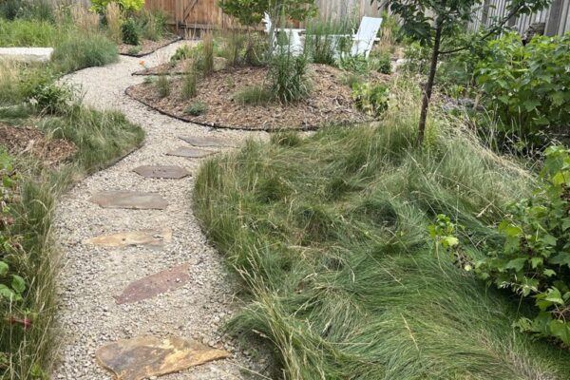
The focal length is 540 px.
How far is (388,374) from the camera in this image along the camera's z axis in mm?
1828

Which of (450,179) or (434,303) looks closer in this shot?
(434,303)

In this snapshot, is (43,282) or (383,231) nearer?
(43,282)

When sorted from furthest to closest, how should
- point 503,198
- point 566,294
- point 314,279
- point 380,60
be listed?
point 380,60 → point 503,198 → point 314,279 → point 566,294

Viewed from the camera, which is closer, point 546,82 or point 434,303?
point 434,303

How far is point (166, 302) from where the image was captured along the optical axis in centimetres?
237

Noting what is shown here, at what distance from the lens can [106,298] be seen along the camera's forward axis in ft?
7.79

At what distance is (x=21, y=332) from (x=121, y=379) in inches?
15.7

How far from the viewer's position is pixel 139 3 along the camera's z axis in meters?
10.3

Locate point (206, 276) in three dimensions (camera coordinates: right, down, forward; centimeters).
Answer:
(-37, 41, 257)

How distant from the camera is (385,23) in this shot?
11102 millimetres

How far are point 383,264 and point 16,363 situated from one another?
1511 mm

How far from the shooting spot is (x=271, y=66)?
5648 mm

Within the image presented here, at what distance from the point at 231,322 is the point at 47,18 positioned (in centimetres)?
1038

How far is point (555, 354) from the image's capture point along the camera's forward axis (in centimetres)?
192

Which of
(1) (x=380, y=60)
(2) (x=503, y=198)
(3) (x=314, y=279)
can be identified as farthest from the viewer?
(1) (x=380, y=60)

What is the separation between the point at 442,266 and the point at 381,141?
1.58 m

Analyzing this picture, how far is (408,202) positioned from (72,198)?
81.4 inches

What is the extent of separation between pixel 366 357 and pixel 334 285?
45cm

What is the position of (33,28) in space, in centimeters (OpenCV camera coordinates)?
(-421, -272, 903)

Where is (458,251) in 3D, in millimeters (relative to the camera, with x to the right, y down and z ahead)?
(777, 275, 2414)

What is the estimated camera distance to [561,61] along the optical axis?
3703 mm

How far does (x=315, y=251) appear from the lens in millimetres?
2633
